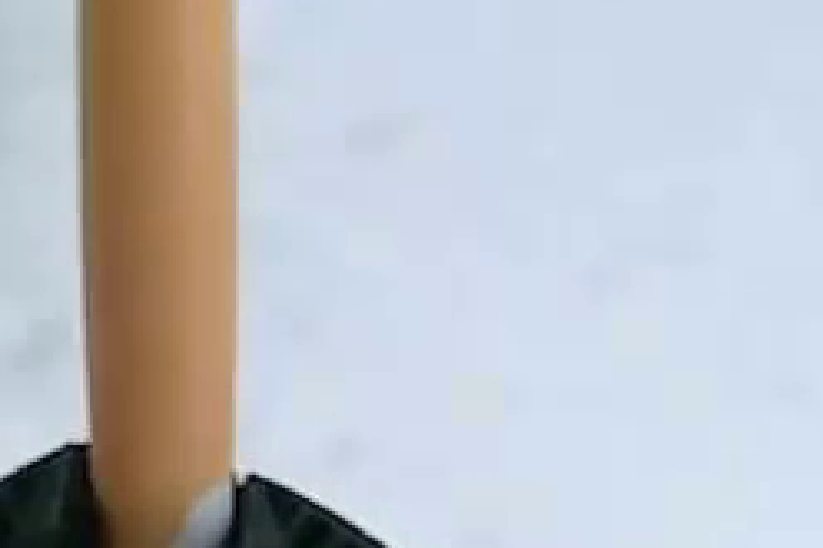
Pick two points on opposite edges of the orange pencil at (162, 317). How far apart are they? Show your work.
True size ≈ 1.3 cm
Edge pixels: (86, 319), (238, 317)
Apparent size = √((238 - 86)² + (319 - 317)²) = 152 px
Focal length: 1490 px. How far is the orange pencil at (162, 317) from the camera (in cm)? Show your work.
Distance from the camera = focal length · true size / apparent size = 1490 · 1.3 / 152 = 12.7 cm
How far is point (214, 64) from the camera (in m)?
0.120
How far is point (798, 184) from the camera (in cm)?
30.7
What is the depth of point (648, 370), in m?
0.300
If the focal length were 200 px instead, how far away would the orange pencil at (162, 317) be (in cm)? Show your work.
Distance from the camera = focal length · true size / apparent size = 200 · 1.3 / 152 = 1.7 cm
